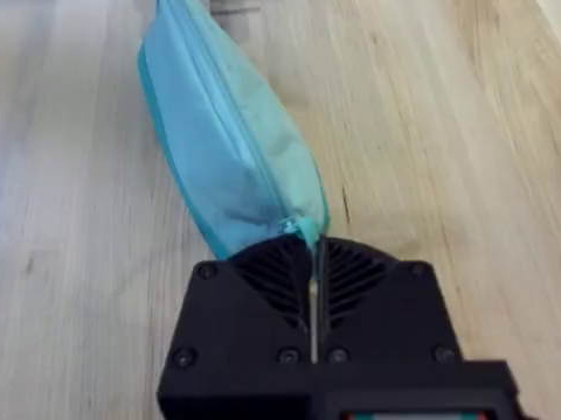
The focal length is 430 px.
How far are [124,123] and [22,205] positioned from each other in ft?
0.300

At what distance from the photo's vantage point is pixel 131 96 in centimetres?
35.1

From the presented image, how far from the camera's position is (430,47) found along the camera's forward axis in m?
0.376

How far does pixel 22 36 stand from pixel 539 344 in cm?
46.5

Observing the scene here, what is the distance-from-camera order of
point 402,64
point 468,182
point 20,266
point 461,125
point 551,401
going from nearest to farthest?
point 551,401 → point 20,266 → point 468,182 → point 461,125 → point 402,64

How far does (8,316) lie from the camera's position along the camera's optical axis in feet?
0.896

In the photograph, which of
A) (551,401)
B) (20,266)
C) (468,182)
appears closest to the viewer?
(551,401)

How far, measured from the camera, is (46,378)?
25.6 cm

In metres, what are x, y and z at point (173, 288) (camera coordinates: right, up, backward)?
(-0.068, -0.050, -0.279)

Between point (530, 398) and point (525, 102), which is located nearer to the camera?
point (530, 398)

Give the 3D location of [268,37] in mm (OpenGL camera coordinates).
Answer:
(-11, 154, -381)

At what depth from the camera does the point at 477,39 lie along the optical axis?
0.382 m

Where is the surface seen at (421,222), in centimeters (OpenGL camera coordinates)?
(10.0, -0.9, -29.7)

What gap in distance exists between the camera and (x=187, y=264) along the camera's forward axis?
286 millimetres

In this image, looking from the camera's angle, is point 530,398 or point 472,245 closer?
point 530,398

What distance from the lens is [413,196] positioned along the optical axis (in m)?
0.307

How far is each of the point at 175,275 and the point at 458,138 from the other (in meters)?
0.236

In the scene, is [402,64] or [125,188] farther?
[402,64]

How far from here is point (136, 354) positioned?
26.1 cm

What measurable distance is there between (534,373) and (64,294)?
29.4 cm

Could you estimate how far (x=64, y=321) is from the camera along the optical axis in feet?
0.888

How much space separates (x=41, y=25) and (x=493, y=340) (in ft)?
1.443

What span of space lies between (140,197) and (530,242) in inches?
10.86
